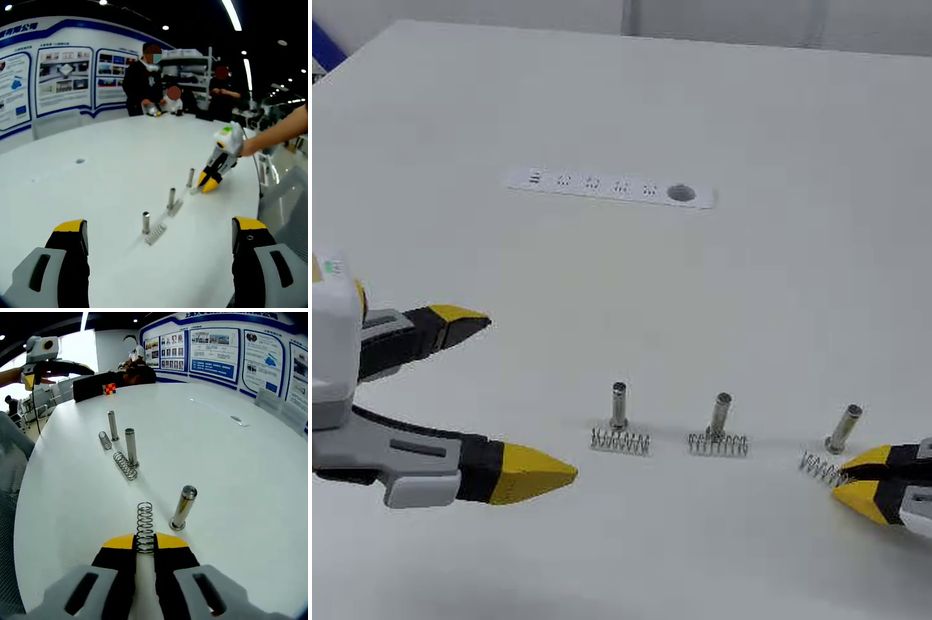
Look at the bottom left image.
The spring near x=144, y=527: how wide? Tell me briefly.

For the spring near x=144, y=527, the width is 1.6 centimeters.

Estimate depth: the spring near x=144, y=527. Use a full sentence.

The distance from the camera to the spring near x=144, y=527 comes out to 12.9 centimeters.

